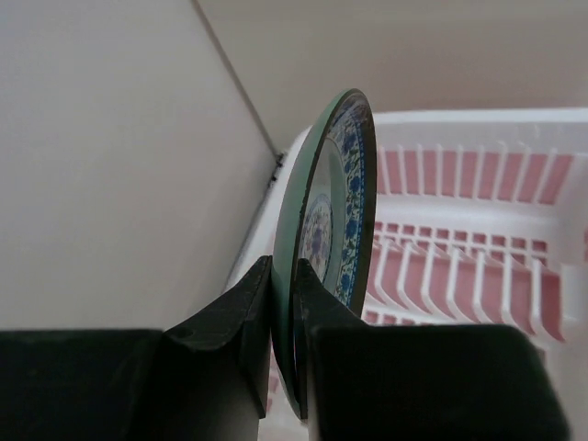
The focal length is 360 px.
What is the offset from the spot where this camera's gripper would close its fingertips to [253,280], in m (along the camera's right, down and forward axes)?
(-0.008, 0.001, -0.036)

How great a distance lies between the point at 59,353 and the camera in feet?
0.10

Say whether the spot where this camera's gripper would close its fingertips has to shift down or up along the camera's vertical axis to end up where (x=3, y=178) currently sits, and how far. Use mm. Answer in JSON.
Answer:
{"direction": "up", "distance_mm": 54}

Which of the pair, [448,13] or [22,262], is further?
[448,13]

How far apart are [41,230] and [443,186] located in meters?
0.41

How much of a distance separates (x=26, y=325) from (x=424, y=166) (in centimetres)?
41.9

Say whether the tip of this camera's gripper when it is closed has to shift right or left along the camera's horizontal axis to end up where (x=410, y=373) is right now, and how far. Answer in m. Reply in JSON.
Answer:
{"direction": "right", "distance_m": 0.016}

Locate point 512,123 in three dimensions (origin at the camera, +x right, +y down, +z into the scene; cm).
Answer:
(19.4, -9.2, 32.1)

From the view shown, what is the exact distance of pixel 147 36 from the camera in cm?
38.1

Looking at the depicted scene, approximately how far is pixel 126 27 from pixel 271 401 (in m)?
0.41

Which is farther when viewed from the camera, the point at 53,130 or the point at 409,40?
the point at 409,40

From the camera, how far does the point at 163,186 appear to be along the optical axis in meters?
0.43

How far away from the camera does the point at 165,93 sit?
0.41 meters

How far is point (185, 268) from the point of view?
0.48 m

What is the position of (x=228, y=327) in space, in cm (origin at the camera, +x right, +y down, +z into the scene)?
(-1.5, 2.2, 7.8)

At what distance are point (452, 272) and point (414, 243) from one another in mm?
72

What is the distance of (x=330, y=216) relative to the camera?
7.83 inches

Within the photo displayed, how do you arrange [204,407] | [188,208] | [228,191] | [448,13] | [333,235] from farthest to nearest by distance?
1. [228,191]
2. [188,208]
3. [448,13]
4. [333,235]
5. [204,407]

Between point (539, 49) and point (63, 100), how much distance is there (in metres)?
0.44

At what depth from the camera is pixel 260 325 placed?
86 mm

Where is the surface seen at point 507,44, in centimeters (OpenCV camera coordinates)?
(20.5, -17.6, 34.5)

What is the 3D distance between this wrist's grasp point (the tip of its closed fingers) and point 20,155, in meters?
0.27

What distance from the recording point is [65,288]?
0.34 m

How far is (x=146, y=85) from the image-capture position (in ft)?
1.27

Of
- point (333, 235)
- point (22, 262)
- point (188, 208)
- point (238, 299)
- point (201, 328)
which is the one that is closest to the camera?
point (201, 328)

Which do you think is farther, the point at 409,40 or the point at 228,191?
the point at 228,191

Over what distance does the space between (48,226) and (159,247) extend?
13.4 cm
